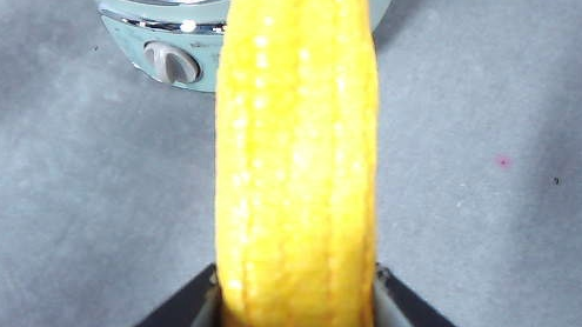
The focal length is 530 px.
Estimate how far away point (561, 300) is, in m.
0.341
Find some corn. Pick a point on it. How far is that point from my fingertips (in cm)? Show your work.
Where the fingertips would meet: pixel (307, 301), depth ≈ 12.3 cm
Corn: pixel (298, 73), depth ≈ 10.9 cm
Forward = object depth - fingertip depth = 10.9 - 12.3 = -1.4 cm
Right of the fingertips ≈ -0.2 cm
Down from the fingertips ≈ -5.1 cm
Distance = sqrt(forward^2 + right^2 + down^2) = sqrt((-1.4)^2 + (-0.2)^2 + (-5.1)^2) = 5.3 cm
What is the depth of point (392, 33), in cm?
44.0
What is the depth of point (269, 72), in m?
0.108
